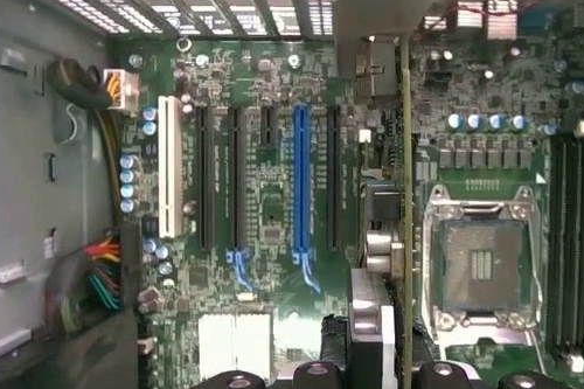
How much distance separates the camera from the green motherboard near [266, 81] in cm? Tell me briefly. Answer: 29.0 cm or so.
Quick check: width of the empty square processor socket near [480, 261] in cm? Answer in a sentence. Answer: It's about 7.6 cm across.
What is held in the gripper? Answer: a thin, upright greenish board
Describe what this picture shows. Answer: The inside of a computer is seen from above, with a green motherboard carrying black, white and blue slots, a metal-framed processor socket and bundled cables, and dark gripper parts along the bottom edge.
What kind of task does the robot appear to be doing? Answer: working on computer hardware
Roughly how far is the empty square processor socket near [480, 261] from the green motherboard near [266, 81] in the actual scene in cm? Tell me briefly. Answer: About 17.8 cm, straight-line.
